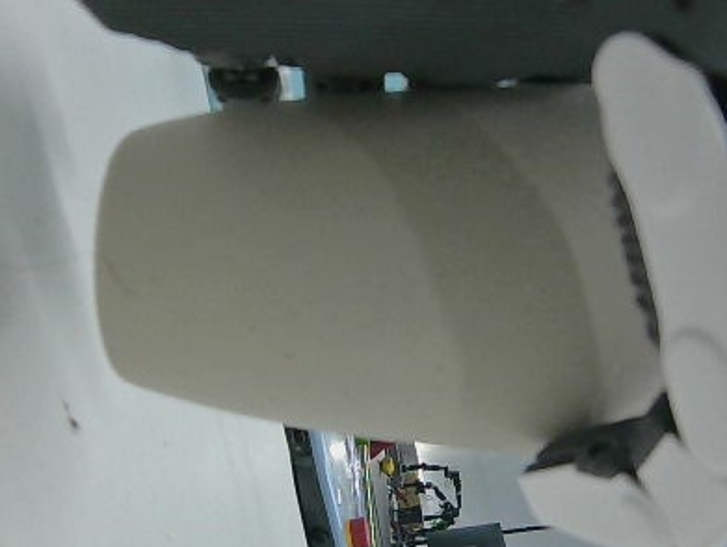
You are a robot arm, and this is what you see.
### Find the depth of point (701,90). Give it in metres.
Its depth is about 0.073 metres.

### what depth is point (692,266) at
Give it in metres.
That's 0.081 metres.

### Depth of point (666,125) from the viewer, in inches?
It's 3.0 inches away.

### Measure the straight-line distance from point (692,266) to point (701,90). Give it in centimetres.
Best guess: 1.7 centimetres.

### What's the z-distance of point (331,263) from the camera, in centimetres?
11.8 centimetres or so.

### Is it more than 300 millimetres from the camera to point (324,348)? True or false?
False.

